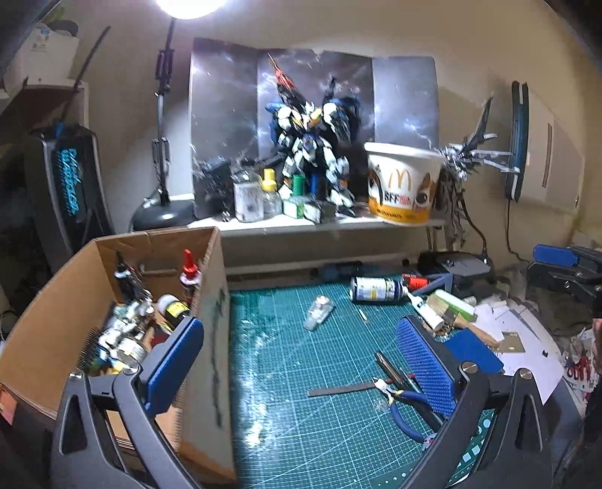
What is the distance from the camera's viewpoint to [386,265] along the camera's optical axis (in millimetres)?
548

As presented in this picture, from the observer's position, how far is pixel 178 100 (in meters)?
0.397

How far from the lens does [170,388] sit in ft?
0.230

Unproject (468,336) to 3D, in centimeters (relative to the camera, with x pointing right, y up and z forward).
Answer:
(29.7, -14.9, 31.1)

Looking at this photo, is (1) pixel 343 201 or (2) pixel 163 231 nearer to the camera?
(2) pixel 163 231

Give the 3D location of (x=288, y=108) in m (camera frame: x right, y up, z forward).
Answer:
(-0.024, 0.275, 0.385)

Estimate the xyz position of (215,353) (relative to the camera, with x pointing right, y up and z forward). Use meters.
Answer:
(-0.096, -0.114, 0.233)

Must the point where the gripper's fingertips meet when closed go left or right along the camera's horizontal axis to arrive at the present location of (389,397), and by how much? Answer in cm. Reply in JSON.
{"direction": "right", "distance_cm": 11.6}

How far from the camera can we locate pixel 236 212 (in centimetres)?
40.7

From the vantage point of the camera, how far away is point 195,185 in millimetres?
387

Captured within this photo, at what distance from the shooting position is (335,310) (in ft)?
1.367

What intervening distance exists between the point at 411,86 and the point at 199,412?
2.199 ft

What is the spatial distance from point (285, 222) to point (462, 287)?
38.5 centimetres

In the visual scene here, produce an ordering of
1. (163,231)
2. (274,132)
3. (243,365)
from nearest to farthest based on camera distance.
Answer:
(243,365) → (163,231) → (274,132)

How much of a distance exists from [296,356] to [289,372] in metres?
0.033

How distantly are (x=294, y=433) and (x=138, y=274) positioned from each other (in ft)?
1.251

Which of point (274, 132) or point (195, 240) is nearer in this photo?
point (195, 240)

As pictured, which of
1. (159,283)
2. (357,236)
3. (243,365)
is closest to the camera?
(243,365)

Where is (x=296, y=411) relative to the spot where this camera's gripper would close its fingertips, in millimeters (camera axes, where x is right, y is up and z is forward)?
(-4, -162, 109)

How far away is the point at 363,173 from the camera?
0.470 meters

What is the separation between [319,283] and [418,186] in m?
0.284

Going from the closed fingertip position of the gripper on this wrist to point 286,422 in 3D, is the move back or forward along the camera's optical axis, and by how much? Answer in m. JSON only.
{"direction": "forward", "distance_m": 0.095}

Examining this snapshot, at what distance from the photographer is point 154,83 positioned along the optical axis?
14.13 inches

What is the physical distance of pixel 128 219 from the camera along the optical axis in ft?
1.608

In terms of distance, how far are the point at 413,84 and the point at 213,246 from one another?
55.6 centimetres

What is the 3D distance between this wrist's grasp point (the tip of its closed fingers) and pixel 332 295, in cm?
33.7

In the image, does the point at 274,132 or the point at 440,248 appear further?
the point at 440,248
